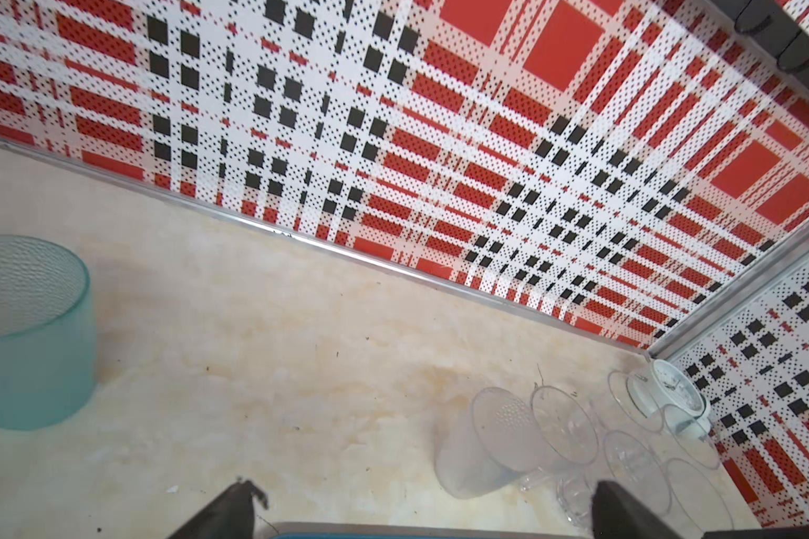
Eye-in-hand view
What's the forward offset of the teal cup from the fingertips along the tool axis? 10.0cm.
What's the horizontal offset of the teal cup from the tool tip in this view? 21.9cm left.
